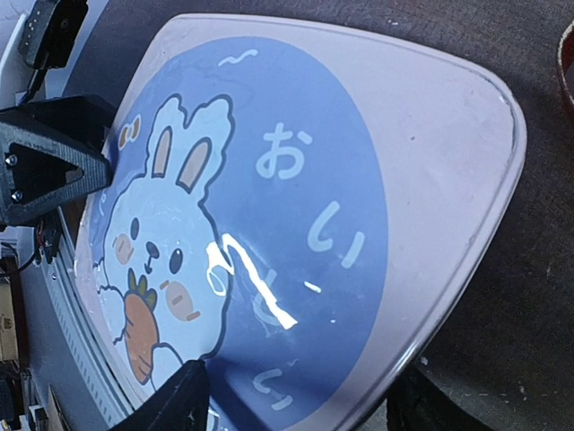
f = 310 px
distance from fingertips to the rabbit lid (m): 0.073
